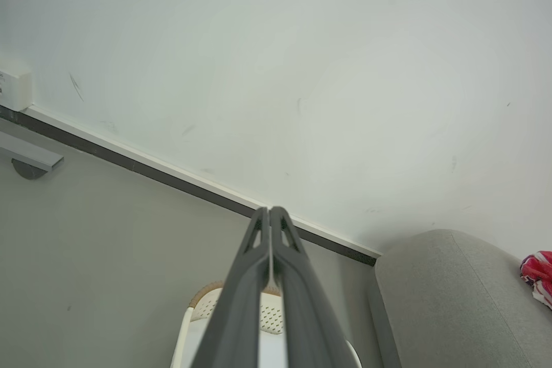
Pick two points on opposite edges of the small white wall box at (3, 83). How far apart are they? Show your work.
Real size ~ 11.2 cm
Opposite edges: (3, 55), (4, 106)
Size in pixels = sqrt((4 - 3)**2 + (106 - 55)**2) = 51 px
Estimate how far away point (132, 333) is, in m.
0.443
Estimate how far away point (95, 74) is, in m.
0.539
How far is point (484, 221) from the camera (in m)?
0.744
